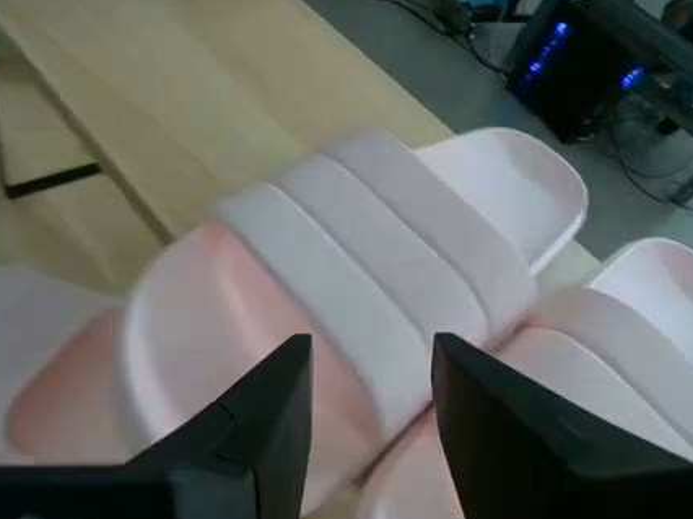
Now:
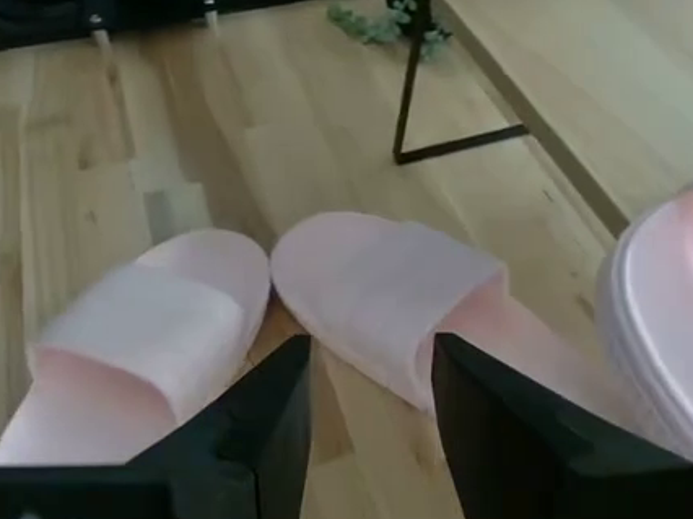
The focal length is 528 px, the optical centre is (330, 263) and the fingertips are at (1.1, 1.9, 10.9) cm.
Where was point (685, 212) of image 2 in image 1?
[216, 243]
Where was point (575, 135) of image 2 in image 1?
[126, 156]
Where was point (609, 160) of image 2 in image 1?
[164, 182]
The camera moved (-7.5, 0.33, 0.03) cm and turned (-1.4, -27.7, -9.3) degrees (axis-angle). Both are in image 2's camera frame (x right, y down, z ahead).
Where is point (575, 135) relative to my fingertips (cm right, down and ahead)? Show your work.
In image 1: (126, 156)
Lens distortion: small
Corrected for the turn = (126, 156) rotated by (1.4, 27.7, 9.3) degrees = (409, 139)
Shift in x = 409 - 575 = -166 px
Pixels from centre = 409 - 330 = 79 px
Depth = (focal length · move right - pixels from centre · move ahead) / shift = (528 · (-7.5) - 79 · 0.03) / (-166) = (-3960 - 2.37) / (-166) = -3962.37 / (-166) = 23.9 cm
Right of the camera = (x - centre x) · depth / focal length = (575 - 330) · 23.9 / 528 = 11.1 cm
Down from the camera = (y - centre y) · depth / focal length = (135 - 263) · 23.9 / 528 = -5.8 cm
From the fingertips = (right, down, depth) - fingertips = (11.1, -5.8, 23.9) - (1.1, 1.9, 10.9) = (10.0, -7.7, 13.0) cm
If I closed now, would that point be between the fingertips? no
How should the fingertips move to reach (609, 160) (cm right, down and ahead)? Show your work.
In image 1: (164, 182)
Lens distortion: small
Corrected for the turn = (164, 182) rotated by (1.4, 27.7, 9.3) degrees = (440, 166)
Shift in x = 440 - 609 = -169 px
Pixels from centre = 440 - 330 = 110 px
Depth = (focal length · move right - pixels from centre · move ahead) / shift = (528 · (-7.5) - 110 · 0.03) / (-169) = (-3960 - 3.3) / (-169) = -3963.3 / (-169) = 23.5 cm
Right of the camera = (x - centre x) · depth / focal length = (609 - 330) · 23.5 / 528 = 12.4 cm
Down from the camera = (y - centre y) · depth / focal length = (160 - 263) · 23.5 / 528 = -4.6 cm
From the fingertips = (right, down, depth) - fingertips = (12.4, -4.6, 23.5) - (1.1, 1.9, 10.9) = (11.3, -6.5, 12.6) cm
If I closed now, would that point be between the fingertips? no
